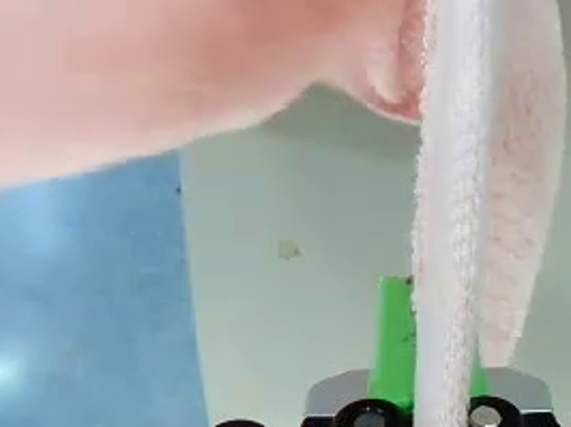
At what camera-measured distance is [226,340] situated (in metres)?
0.694

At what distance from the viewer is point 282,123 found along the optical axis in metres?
0.584

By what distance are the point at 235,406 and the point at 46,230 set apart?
1.605 metres

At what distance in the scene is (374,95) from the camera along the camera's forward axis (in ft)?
1.692

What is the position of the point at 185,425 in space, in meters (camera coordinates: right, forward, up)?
(-0.298, 2.182, -0.608)

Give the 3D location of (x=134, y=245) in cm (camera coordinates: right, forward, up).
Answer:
(-39.6, 201.5, -8.8)

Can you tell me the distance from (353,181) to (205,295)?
19.3 centimetres

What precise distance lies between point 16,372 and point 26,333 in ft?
0.709

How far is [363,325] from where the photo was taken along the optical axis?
0.612 meters

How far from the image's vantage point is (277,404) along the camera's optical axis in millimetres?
691

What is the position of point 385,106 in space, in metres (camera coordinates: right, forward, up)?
(0.067, 0.517, 0.072)

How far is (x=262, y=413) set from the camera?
70.5 cm

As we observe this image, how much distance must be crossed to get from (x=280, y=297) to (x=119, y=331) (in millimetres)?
1626

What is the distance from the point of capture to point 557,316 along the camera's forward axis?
1.725 feet

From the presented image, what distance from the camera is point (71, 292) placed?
7.299 ft

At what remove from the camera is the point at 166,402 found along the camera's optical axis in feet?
7.166

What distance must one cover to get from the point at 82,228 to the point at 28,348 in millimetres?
612

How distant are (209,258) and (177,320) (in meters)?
1.402
